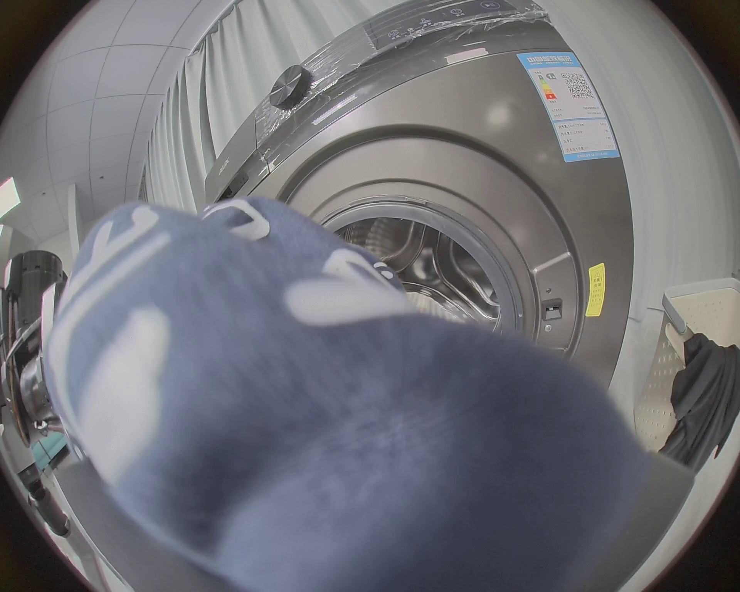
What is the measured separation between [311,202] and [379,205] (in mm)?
97

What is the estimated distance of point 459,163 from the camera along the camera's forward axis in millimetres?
151

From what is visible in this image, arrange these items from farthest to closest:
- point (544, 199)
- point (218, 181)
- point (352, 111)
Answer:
1. point (218, 181)
2. point (352, 111)
3. point (544, 199)

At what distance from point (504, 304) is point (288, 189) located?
28.9 centimetres

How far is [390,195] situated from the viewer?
189mm

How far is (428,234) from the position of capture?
0.449 metres

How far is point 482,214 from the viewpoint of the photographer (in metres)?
0.163

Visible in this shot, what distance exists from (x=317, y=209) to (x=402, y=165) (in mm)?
118

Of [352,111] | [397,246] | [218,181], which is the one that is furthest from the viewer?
[397,246]

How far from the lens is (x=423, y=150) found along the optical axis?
158mm

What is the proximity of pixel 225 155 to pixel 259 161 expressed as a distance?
11.7cm

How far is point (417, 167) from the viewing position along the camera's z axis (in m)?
0.169

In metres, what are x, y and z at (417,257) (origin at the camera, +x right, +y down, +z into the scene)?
(0.114, -0.093, 0.486)

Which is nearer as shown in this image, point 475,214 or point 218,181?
point 475,214

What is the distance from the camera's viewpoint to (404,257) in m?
0.503

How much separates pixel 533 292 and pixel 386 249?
38.8 centimetres

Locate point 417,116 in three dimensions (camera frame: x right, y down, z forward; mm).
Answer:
(42, -161, 141)

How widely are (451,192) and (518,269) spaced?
0.321ft

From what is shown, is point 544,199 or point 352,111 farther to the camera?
point 352,111

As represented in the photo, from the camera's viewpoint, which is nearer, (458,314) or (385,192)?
(385,192)

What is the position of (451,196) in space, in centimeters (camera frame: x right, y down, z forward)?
(7.5, -9.3, 16.9)

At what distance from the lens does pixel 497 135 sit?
12.2cm

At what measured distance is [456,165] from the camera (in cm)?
15.2
